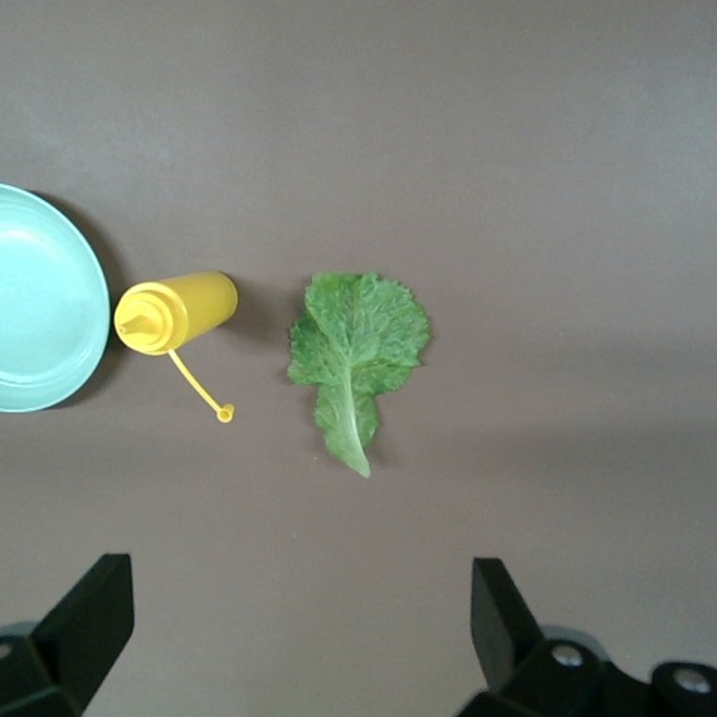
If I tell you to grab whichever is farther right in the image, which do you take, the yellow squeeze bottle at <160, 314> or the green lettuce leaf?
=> The green lettuce leaf
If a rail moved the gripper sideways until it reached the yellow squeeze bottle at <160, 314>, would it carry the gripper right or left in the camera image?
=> Left
